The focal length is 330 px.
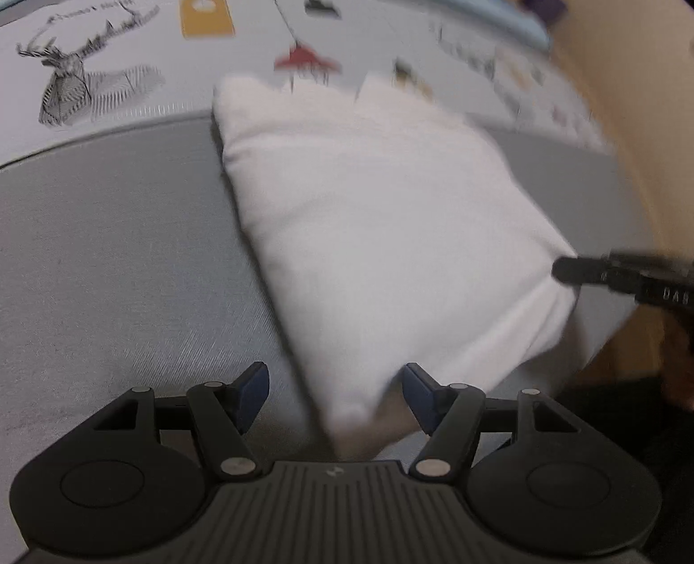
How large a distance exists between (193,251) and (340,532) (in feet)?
0.65

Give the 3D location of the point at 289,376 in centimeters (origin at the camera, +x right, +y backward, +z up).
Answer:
(-3.6, -20.4, -6.0)

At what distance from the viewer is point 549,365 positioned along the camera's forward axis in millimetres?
307

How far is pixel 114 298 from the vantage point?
0.563 ft

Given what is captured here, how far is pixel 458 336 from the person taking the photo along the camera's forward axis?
0.18 meters

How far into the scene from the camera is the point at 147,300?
0.594 ft

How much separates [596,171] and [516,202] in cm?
63.0

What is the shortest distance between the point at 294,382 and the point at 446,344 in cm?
9.7

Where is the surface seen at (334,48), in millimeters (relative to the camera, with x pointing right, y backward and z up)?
(-12, -325, 277)

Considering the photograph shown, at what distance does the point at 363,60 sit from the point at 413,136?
19.4cm

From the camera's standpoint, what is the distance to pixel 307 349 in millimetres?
166

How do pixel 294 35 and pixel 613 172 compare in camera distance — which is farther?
pixel 613 172

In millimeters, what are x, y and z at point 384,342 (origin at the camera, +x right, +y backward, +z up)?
(19, -165, -30)

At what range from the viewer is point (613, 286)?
0.567 feet

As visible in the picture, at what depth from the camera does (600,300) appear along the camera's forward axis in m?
0.40

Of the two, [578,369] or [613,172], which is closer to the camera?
[578,369]

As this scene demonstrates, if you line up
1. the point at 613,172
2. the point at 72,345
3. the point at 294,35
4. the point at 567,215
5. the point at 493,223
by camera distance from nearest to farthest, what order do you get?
1. the point at 72,345
2. the point at 493,223
3. the point at 294,35
4. the point at 567,215
5. the point at 613,172

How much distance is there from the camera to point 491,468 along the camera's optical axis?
0.06 meters

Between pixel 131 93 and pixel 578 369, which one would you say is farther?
pixel 578 369

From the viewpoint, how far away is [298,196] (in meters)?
0.18

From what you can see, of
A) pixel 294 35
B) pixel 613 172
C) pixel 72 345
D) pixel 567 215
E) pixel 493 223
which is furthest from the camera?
pixel 613 172

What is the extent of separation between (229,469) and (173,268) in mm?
170

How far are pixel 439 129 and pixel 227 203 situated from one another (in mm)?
174
